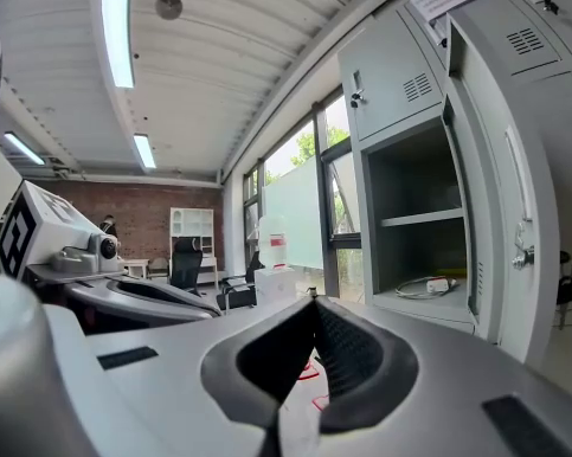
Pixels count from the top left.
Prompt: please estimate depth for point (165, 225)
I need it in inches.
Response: About 154.0 inches

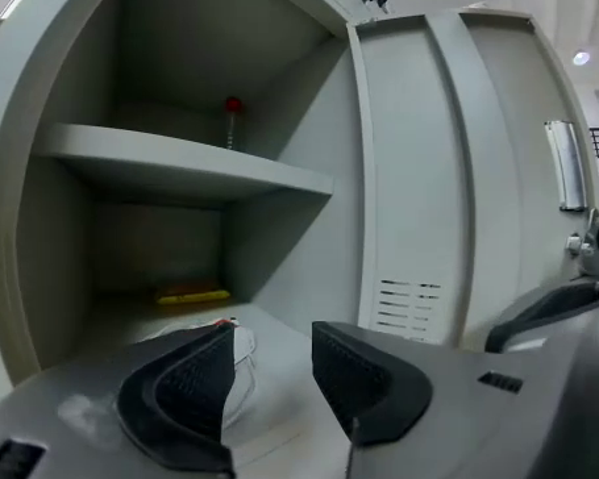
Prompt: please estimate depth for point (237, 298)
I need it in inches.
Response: About 15.7 inches

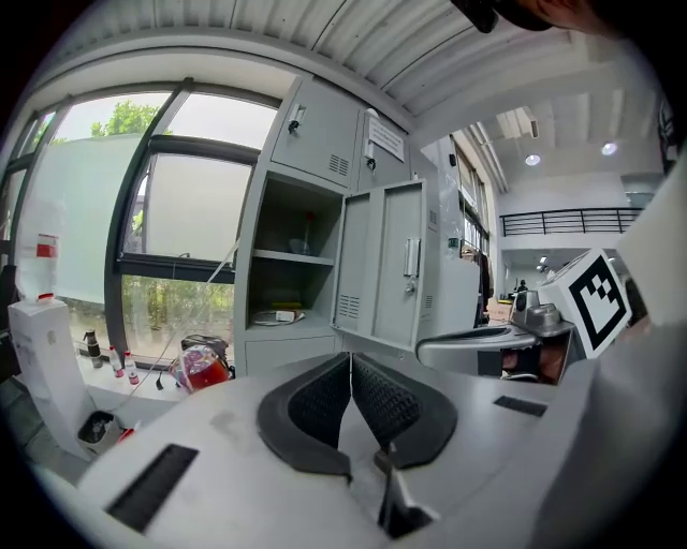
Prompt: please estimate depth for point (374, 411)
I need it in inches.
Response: About 3.0 inches

